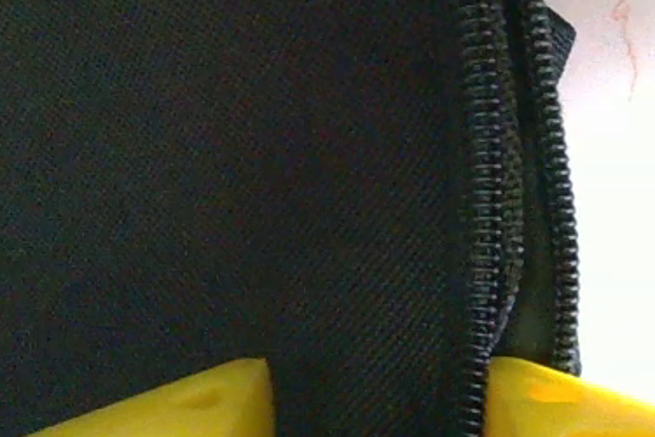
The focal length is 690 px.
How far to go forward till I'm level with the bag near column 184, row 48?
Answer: 6.5 cm
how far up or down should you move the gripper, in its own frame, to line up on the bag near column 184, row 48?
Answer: 2.8 cm up
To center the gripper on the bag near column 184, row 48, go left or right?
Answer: Left
